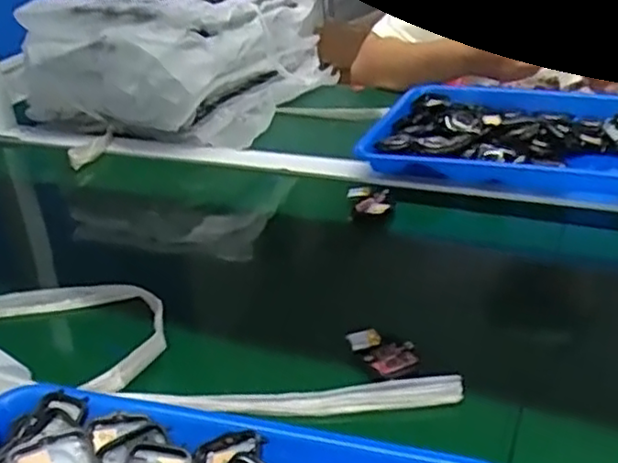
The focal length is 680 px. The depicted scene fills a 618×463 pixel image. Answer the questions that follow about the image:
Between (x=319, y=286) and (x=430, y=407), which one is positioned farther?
(x=319, y=286)

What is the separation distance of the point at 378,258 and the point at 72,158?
178.6 centimetres

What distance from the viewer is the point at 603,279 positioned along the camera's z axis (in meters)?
1.100

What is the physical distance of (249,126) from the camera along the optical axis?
89.8cm

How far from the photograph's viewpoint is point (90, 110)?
0.884 metres

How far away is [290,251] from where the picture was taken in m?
2.562

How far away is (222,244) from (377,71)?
0.338m

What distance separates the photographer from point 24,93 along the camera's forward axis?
0.912 meters

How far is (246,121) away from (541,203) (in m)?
0.390

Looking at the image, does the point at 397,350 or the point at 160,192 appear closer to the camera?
the point at 397,350

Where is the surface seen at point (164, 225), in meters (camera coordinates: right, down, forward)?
(-0.203, -0.009, 0.950)

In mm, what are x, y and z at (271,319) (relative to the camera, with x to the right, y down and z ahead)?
(-137, 323, 2483)

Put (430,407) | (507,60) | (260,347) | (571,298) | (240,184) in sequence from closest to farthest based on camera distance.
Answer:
1. (430,407)
2. (507,60)
3. (240,184)
4. (571,298)
5. (260,347)

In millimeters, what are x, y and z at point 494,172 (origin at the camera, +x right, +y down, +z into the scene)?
(184, -58, 691)

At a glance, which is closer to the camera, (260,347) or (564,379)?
(564,379)

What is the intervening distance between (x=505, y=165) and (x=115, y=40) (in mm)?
476

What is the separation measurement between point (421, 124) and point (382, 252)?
5.636 feet

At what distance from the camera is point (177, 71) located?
78.0 centimetres

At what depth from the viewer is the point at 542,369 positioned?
110.1 centimetres

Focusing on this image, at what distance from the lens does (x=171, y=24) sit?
2.614 feet

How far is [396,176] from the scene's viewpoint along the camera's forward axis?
733 mm

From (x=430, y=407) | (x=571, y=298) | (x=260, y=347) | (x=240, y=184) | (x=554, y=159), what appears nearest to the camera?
(x=430, y=407)

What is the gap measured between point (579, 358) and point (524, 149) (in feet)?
1.658
